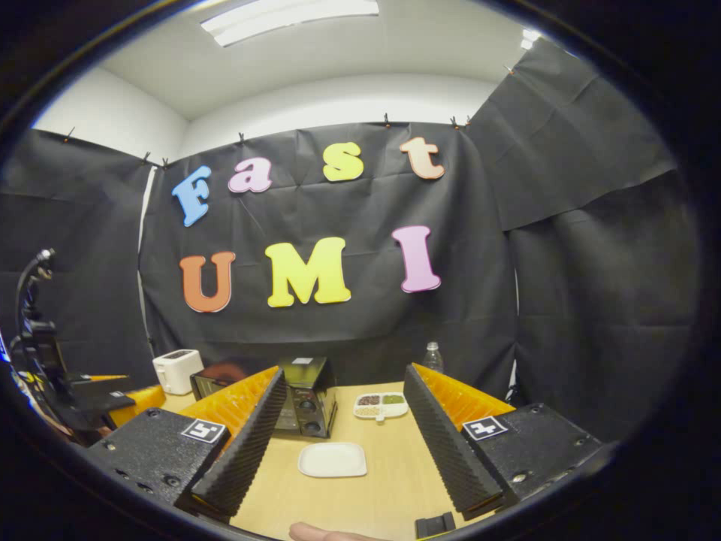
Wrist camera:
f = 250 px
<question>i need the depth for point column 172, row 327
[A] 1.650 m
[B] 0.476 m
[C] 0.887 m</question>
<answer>C</answer>
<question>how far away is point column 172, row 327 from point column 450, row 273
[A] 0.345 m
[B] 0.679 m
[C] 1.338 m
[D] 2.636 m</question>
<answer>C</answer>
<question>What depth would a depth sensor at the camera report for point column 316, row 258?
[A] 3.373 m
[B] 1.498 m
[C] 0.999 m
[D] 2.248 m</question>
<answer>C</answer>
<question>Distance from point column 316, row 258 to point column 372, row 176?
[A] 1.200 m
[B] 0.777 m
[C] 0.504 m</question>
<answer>C</answer>
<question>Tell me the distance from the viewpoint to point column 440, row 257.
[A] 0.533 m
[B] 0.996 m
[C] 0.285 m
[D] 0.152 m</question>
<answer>B</answer>
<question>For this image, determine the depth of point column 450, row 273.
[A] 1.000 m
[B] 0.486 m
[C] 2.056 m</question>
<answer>A</answer>
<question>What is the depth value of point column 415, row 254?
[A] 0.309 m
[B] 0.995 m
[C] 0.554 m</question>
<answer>B</answer>
